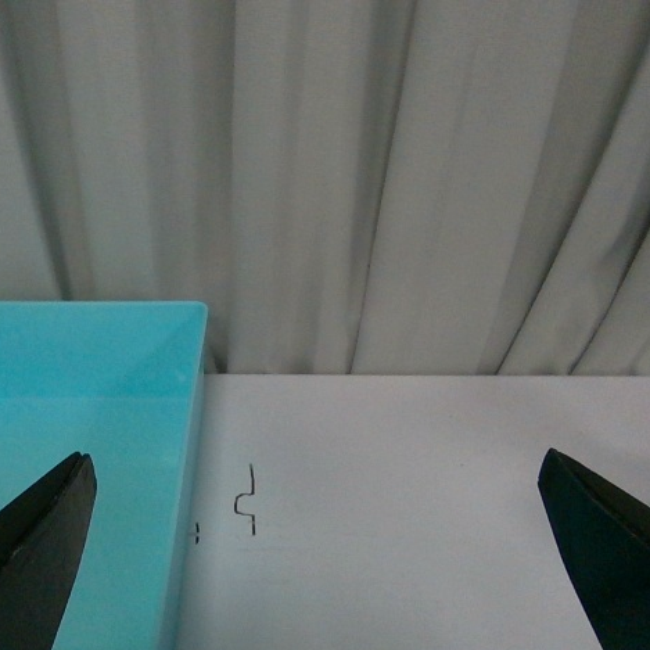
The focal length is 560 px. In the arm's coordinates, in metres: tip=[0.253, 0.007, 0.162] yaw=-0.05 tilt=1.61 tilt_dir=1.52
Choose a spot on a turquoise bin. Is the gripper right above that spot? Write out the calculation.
Turquoise bin: at (150, 417)
Going straight down, the gripper lands: below the image
Error right in the image ≈ -0.101 m
Error up in the image ≈ 0.329 m
Image right, in the arm's axes = (cos(yaw), sin(yaw)) = (cos(-0.05), sin(-0.05)) = (0.999, -0.050)
Image up, in the arm's axes = (-sin(yaw), cos(yaw)) = (0.050, 0.999)
Move = error right × image right + error up × image up = -0.101 × (0.999, -0.050) + 0.329 × (0.050, 0.999) = (-0.084, 0.334) m
Goal = tip + move = (0.253, 0.007) + (-0.084, 0.334) = (0.169, 0.341) m
Length of the move = √((-0.084)² + 0.334²) = 0.344 m
Lined up (within 0.02 m)? 0.344 ≥ 0.02, so no
